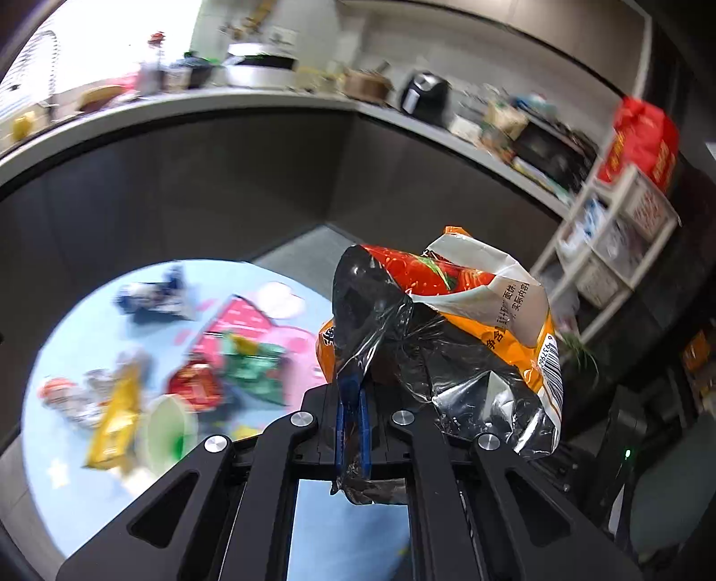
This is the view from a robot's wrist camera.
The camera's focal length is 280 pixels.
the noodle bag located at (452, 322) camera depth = 0.110 m
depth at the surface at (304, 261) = 1.389 m
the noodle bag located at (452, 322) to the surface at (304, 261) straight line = 1.326 m
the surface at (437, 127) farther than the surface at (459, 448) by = 1.169 m
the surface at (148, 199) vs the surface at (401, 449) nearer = the surface at (401, 449)
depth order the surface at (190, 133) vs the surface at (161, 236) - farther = the surface at (161, 236)
